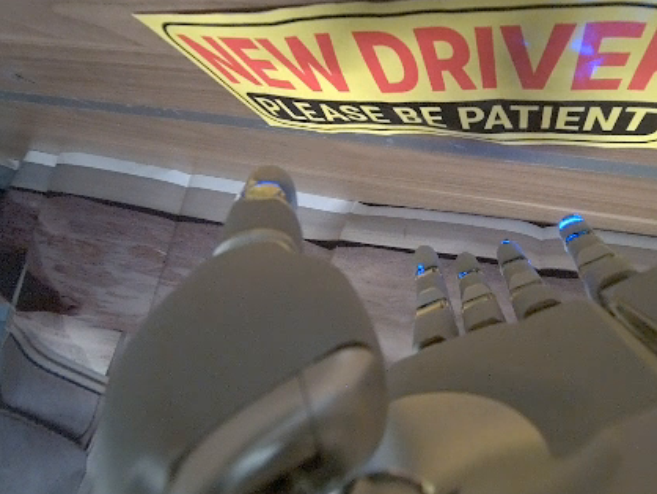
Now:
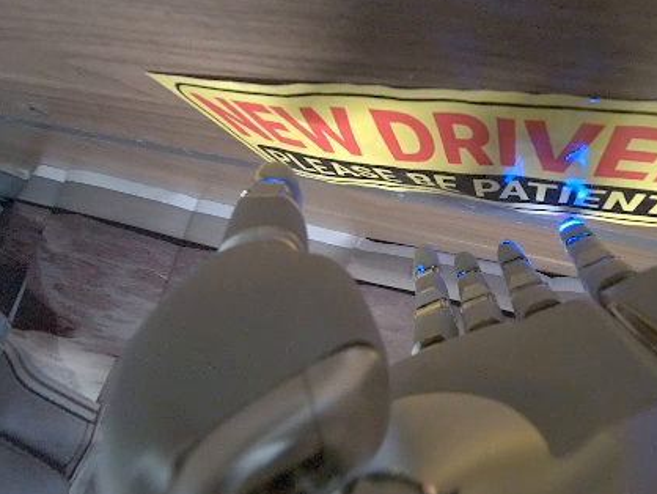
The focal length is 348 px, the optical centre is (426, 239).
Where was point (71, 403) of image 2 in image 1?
[81, 377]
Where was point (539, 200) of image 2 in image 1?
[523, 127]
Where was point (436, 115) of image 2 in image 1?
[416, 32]
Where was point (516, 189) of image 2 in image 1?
[499, 116]
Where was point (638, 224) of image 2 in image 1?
[618, 146]
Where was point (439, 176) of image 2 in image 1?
[425, 109]
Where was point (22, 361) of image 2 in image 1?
[30, 340]
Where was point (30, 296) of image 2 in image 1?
[32, 278]
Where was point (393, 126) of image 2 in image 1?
[377, 50]
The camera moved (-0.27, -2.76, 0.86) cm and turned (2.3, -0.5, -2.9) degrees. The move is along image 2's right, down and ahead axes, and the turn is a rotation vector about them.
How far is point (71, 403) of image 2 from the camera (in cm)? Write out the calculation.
In image 1: (81, 377)
Lens distortion: small, but non-square pixels can throw off triangulation
Depth ≈ 41.1 cm
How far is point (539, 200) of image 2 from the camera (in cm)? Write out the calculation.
In image 1: (523, 127)
Lens distortion: small, but non-square pixels can throw off triangulation
Depth ≈ 18.9 cm
